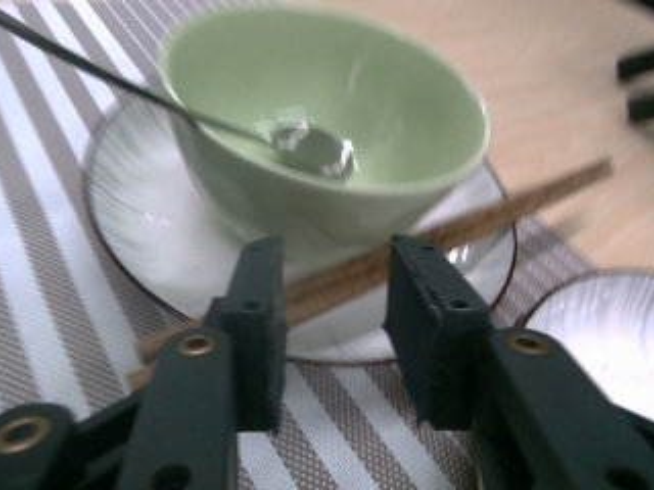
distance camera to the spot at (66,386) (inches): 5.5
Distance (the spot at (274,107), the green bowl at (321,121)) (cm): 2.6
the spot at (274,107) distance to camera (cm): 21.7
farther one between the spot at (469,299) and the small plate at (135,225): small plate at (135,225)
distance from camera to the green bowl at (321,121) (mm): 227
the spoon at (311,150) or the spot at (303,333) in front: spot at (303,333)
